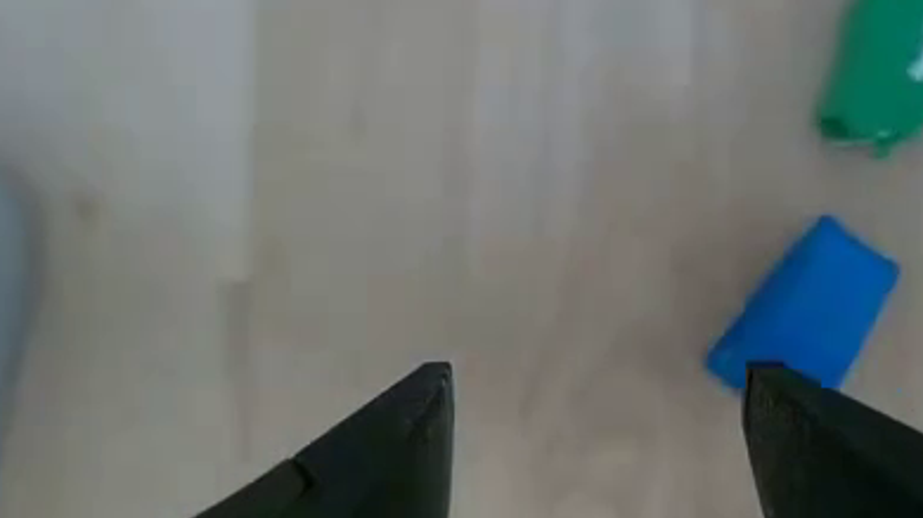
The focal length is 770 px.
1. the small blue block @ <805, 325> less than 2.6cm from the end effector fingertips
Return JSON.
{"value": false}
